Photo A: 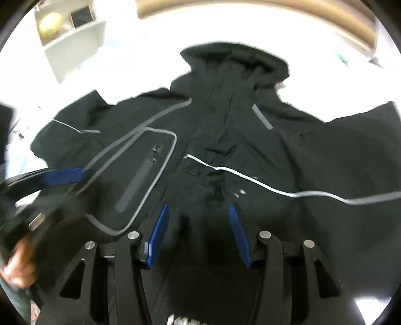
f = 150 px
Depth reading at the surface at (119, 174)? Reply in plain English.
The depth of the surface at (119, 174) is 22 centimetres.
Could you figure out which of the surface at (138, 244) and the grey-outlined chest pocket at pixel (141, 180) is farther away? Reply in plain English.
Of the surface at (138, 244) and the grey-outlined chest pocket at pixel (141, 180), the camera is farther from the grey-outlined chest pocket at pixel (141, 180).
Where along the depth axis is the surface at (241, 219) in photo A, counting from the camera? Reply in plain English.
Judging by eye, the surface at (241, 219) in photo A is 10 centimetres from the camera.
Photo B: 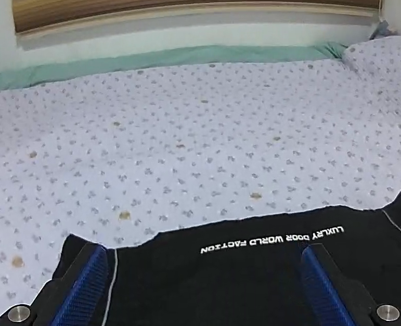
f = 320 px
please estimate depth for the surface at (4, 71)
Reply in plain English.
The z-distance from the camera to the surface at (4, 71) is 107 centimetres.
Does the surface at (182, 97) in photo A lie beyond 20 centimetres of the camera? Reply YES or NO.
YES
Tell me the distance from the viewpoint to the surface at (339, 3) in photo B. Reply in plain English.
The distance between the camera and the surface at (339, 3) in photo B comes out to 111 centimetres.
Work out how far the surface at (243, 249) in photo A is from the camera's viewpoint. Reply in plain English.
The range from the camera to the surface at (243, 249) in photo A is 8 centimetres.
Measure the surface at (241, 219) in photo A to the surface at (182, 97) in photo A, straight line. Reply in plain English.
In the real scene, the surface at (241, 219) in photo A and the surface at (182, 97) in photo A are separated by 29 centimetres, point to point.
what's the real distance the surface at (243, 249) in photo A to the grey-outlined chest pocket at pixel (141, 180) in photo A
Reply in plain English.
The 3D distance between the surface at (243, 249) in photo A and the grey-outlined chest pocket at pixel (141, 180) in photo A comes to 18 centimetres.
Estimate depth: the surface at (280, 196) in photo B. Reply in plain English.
The camera is separated from the surface at (280, 196) in photo B by 58 centimetres.
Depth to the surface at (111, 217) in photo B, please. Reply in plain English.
The distance between the lens and the surface at (111, 217) in photo B is 55 centimetres.
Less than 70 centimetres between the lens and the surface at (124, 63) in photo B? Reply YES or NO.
NO
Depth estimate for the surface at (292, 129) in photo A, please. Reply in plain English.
The scene depth at the surface at (292, 129) in photo A is 24 centimetres.
